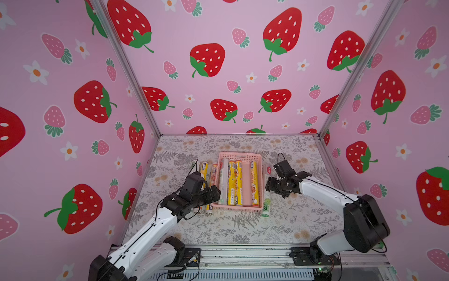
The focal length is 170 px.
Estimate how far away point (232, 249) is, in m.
0.79
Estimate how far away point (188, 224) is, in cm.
85.3
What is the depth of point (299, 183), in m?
0.62
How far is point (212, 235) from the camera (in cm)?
81.8
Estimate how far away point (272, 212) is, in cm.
88.5
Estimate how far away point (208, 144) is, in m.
1.19
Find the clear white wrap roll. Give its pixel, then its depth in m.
(224, 163), 1.035 m
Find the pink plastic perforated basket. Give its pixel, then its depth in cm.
(217, 207), 86.8 cm
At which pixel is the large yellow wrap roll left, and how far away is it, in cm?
(209, 208), 86.2 cm
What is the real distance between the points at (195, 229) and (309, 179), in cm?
58.2
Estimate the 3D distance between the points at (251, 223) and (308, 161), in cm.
54.5
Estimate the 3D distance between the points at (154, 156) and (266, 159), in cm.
72.8
